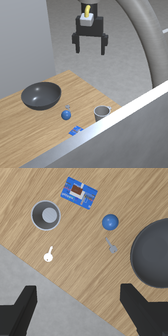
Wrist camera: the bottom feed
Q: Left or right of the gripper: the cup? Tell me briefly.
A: Left, judging by the image.
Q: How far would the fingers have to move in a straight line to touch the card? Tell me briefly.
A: My estimate: 329 mm.
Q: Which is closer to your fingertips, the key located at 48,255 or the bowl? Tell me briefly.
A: Closest is the key.
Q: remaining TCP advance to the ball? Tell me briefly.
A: 260 mm along the approach axis.
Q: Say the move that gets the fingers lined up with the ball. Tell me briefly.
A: Jog 95 mm right and 60 mm up.
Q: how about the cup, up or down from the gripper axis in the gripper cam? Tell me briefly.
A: It's up.
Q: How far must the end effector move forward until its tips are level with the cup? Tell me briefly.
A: Close to 295 mm.
